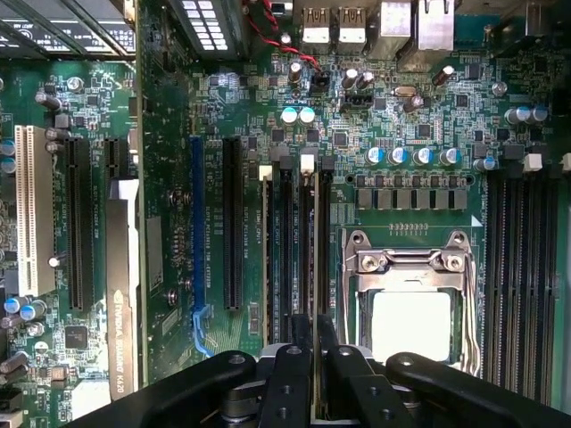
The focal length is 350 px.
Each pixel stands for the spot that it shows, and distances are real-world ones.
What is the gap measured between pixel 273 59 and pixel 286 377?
0.16 meters

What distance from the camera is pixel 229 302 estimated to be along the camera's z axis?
0.19 m

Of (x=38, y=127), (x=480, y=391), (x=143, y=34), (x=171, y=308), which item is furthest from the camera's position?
(x=38, y=127)

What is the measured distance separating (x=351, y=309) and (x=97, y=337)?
0.14m

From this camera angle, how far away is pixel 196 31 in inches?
6.05

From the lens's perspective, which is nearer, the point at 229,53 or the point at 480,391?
the point at 480,391

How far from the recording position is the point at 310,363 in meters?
0.10

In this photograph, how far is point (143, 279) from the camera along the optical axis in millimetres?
120

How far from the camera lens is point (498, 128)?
0.19 m

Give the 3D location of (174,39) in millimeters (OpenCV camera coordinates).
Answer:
(-47, -76, 149)

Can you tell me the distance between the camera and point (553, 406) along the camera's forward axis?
0.20 metres

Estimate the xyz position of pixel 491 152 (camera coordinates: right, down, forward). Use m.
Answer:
(0.114, -0.036, 0.192)

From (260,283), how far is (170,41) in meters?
0.12

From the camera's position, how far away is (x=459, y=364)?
19.1 centimetres

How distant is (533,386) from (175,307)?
0.20m

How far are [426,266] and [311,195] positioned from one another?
0.240ft

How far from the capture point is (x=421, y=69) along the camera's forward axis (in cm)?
18.5

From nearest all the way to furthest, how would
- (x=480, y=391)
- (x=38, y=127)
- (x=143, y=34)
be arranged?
(x=480, y=391)
(x=143, y=34)
(x=38, y=127)

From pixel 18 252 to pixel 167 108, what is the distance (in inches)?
4.89

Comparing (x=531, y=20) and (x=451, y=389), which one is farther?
(x=531, y=20)

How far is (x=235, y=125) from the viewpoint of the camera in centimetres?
18.8

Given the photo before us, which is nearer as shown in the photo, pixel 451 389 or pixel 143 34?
pixel 451 389

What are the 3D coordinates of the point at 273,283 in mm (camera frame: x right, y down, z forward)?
(-6, 35, 189)
